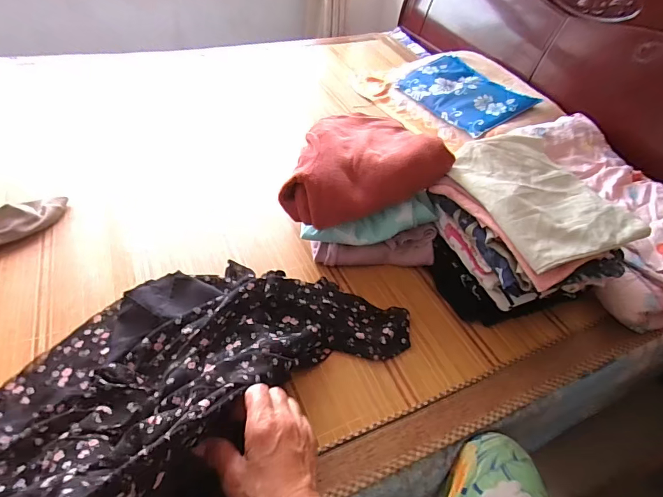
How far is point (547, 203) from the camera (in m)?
0.607
